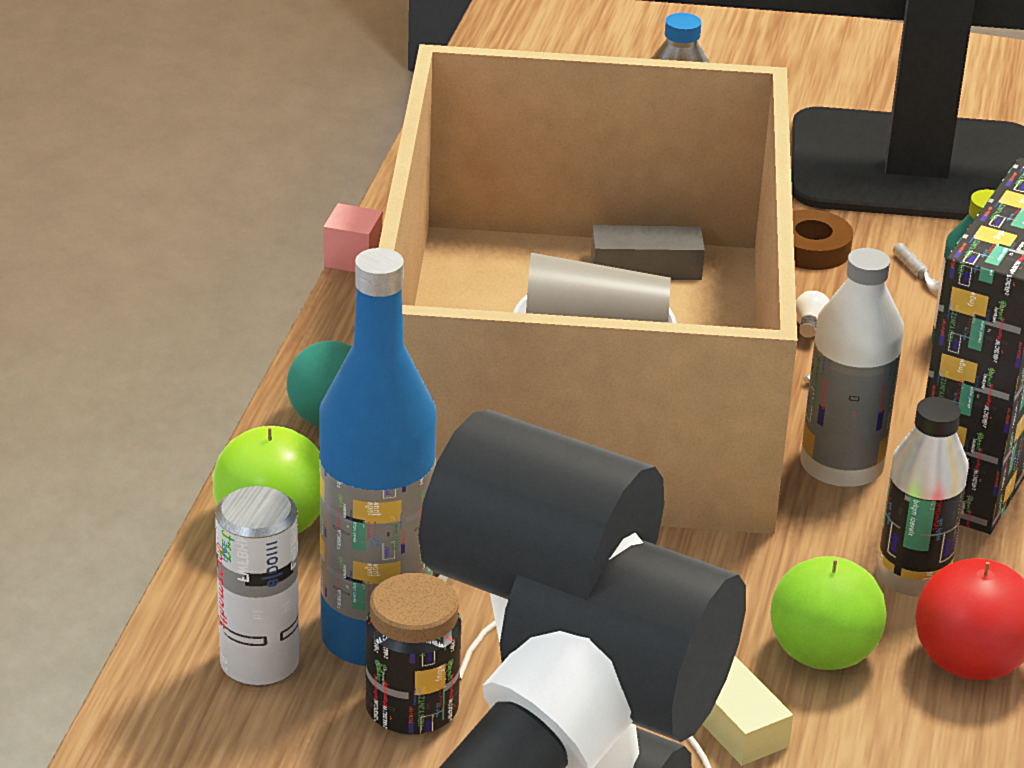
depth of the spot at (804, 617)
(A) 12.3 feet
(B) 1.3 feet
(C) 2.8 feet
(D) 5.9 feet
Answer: D
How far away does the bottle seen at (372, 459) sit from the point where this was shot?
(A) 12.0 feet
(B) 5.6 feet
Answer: B
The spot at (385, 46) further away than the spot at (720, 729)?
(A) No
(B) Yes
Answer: B
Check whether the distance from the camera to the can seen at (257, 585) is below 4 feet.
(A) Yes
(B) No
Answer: B
